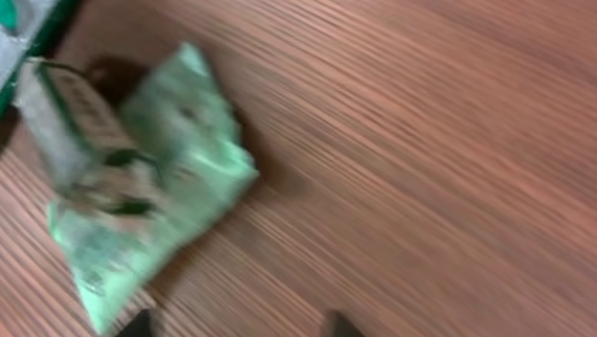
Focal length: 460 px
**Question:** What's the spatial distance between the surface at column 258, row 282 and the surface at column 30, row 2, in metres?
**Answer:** Around 0.198 m

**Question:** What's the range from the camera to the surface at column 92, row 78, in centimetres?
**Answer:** Around 24.5 cm

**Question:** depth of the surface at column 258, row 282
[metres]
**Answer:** Around 0.217 m

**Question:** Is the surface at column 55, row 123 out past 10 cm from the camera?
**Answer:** Yes

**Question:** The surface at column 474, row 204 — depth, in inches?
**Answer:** Around 7.5 in

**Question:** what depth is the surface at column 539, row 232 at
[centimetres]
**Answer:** Around 18.4 cm

